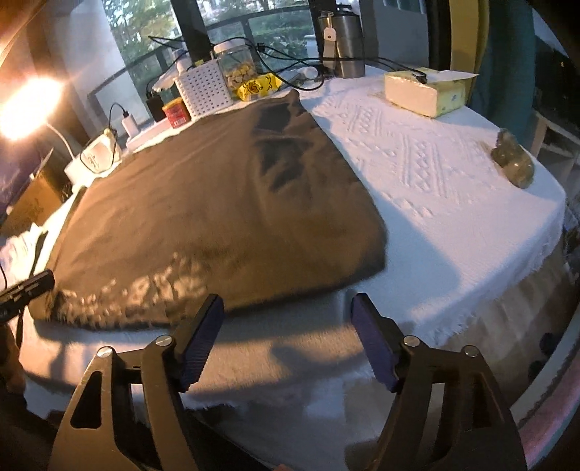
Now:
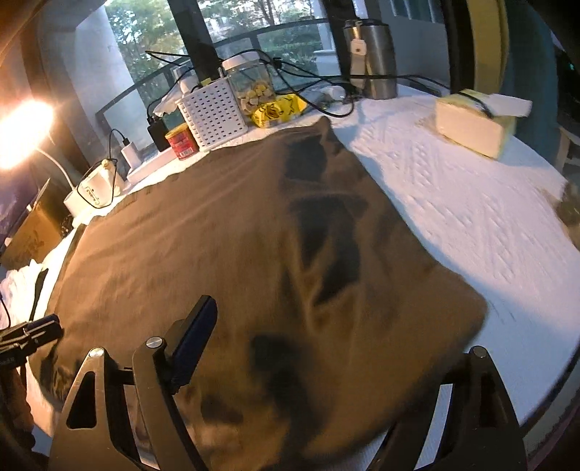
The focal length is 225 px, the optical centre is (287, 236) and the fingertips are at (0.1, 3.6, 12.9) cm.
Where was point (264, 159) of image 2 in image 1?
[242, 119]
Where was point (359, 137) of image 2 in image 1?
[320, 105]
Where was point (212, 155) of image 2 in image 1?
[201, 121]
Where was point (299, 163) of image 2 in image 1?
[268, 121]
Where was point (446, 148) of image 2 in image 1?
[391, 111]
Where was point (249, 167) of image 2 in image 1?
[230, 125]
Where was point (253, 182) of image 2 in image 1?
[232, 135]
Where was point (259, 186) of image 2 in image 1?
[236, 135]
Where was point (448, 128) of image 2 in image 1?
[394, 96]
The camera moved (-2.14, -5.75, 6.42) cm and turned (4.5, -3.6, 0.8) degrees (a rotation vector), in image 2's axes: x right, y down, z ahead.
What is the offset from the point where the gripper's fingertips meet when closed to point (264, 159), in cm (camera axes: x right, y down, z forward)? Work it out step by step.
In image 1: (242, 119)
Lens distortion: too large to triangulate
Estimated depth: about 22.3 cm
Right of the camera: about -2.3 cm
Down from the camera: about -8.0 cm
Offset = (right, down, depth) - fingertips = (-2.3, -8.0, 22.3) - (0.1, 3.6, 12.9) = (-2.4, -11.6, 9.4) cm
Would the fingertips close on that exact spot? no
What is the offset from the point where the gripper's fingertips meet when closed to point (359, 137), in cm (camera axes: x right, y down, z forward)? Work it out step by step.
In image 1: (320, 105)
Lens distortion: too large to triangulate
Estimated depth: about 24.8 cm
Right of the camera: about 8.9 cm
Down from the camera: about -12.3 cm
Offset = (right, down, depth) - fingertips = (8.9, -12.3, 24.8) - (0.1, 3.6, 12.9) = (8.8, -15.9, 11.9) cm
Would the fingertips close on that exact spot? no
